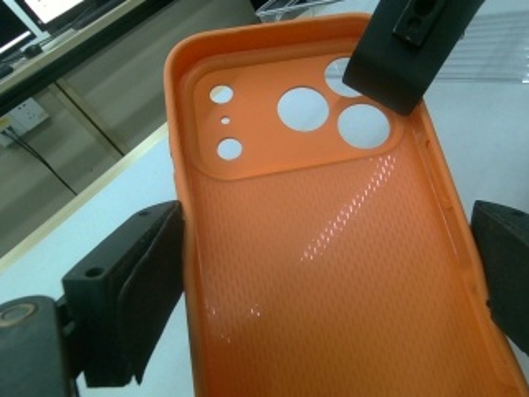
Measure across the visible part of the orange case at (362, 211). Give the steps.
Physical size ≈ 6.9 cm
Edges: (187, 230), (458, 202)
Apparent size = √((458 − 187)² + (230 − 202)²) = 272 px
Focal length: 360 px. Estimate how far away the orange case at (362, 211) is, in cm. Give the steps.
Distance = focal length × physical size / apparent size = 360 × 6.9 / 272 = 9.1 cm
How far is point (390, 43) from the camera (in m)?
0.090
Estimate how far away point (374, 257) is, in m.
0.093
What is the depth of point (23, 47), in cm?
142.4
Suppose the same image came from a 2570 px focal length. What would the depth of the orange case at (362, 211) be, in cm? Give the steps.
Distance = focal length × physical size / apparent size = 2570 × 6.9 / 272 = 65.2 cm
